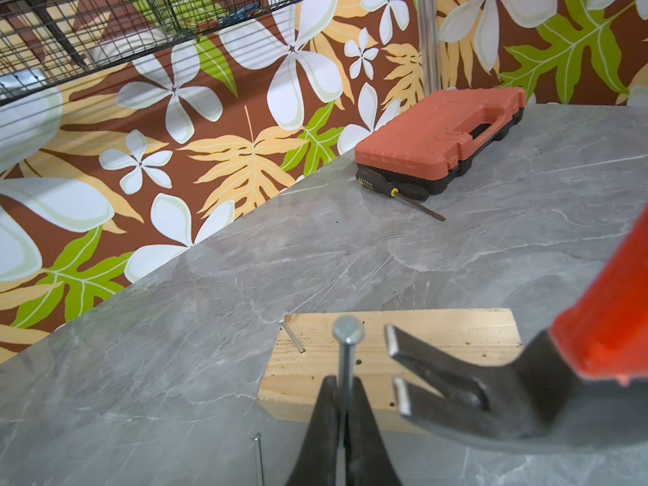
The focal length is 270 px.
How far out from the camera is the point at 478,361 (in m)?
0.188

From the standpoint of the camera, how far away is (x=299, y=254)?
1.357 ft

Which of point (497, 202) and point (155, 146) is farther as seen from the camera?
point (155, 146)

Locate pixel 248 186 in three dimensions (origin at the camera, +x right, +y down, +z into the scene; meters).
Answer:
(-0.158, -0.112, 0.586)

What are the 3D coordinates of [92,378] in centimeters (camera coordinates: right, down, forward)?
(-29.4, 16.1, 36.9)

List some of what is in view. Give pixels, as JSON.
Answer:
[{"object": "nail", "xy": [349, 332]}]

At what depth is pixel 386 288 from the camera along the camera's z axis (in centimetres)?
31.4

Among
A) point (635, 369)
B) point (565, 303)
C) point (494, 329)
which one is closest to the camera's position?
point (635, 369)

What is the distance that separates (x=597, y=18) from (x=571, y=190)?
36.0cm

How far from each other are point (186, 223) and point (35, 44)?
28.7cm

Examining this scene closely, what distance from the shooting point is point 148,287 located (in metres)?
0.485

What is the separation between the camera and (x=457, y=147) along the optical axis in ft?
1.296

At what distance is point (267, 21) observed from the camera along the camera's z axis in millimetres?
499

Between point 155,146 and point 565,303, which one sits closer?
point 565,303

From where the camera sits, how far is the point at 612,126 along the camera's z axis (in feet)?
1.280

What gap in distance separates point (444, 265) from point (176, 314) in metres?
0.373

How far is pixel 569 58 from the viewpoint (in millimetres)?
496

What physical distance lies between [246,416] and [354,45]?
677 millimetres
